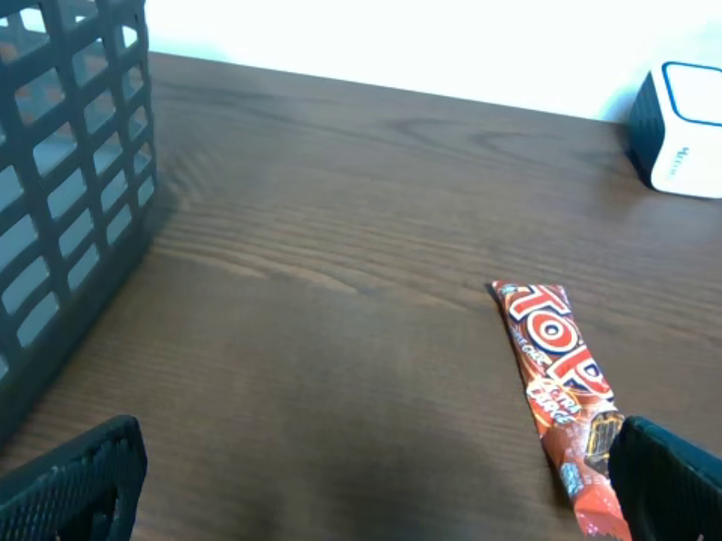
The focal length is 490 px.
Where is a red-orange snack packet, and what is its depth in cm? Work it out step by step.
Location: (578, 420)
Endpoints: (534, 419), (611, 394)
Apparent size = sqrt((611 - 534)^2 + (419 - 394)^2) = 81 px
Physical size ≈ 4.2 cm
Depth = focal length * physical size / apparent size = 490 * 4.2 / 81 = 25.4 cm
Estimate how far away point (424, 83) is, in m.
0.581
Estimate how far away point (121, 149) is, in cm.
24.8
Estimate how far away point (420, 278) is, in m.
0.339
